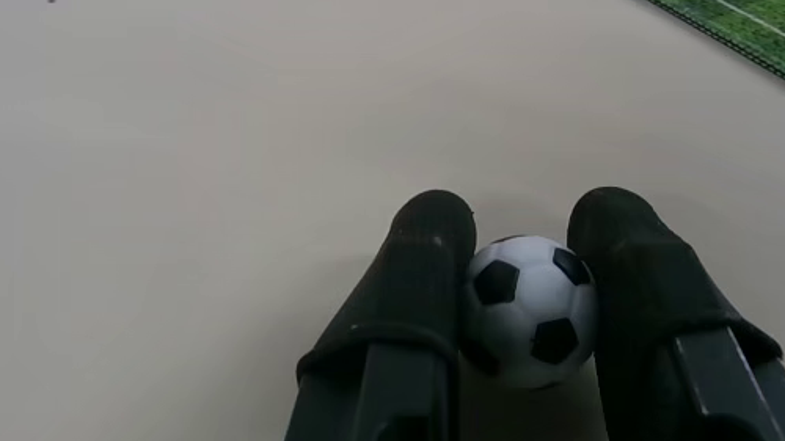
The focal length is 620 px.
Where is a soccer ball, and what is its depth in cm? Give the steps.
Position in the image: (525, 308)
Edge pixels: (529, 237), (529, 388)
Apparent size = 388 − 237 = 151 px
True size ≈ 2.0 cm
Depth = focal length × true size ÷ apparent size = 620 × 2.0 ÷ 151 = 8.2 cm
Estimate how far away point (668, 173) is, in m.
0.129
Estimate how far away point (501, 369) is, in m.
0.080
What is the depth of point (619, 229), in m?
0.081
